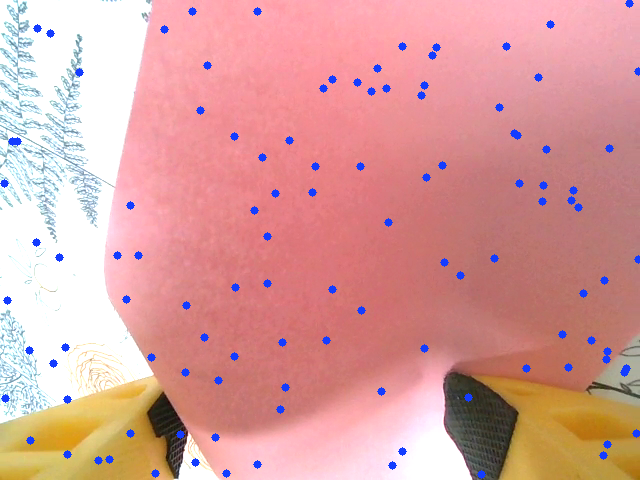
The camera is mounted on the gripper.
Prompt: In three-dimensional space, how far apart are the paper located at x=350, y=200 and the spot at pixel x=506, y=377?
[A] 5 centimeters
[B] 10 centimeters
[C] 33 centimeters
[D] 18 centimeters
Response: [A]

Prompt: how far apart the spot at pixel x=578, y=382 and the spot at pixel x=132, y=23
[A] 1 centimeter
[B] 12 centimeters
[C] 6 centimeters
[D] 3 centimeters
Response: [B]

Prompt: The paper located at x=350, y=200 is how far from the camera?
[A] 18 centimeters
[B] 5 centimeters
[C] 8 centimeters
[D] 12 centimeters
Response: [C]

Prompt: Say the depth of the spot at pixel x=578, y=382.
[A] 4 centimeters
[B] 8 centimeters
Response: [B]

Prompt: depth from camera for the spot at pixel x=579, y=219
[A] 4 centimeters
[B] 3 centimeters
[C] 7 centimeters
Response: [C]

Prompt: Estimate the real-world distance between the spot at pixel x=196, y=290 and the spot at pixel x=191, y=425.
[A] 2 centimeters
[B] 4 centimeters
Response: [B]

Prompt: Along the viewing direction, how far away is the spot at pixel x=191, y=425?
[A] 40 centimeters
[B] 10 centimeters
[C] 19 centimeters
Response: [B]

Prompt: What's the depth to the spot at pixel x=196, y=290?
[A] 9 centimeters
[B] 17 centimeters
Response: [A]

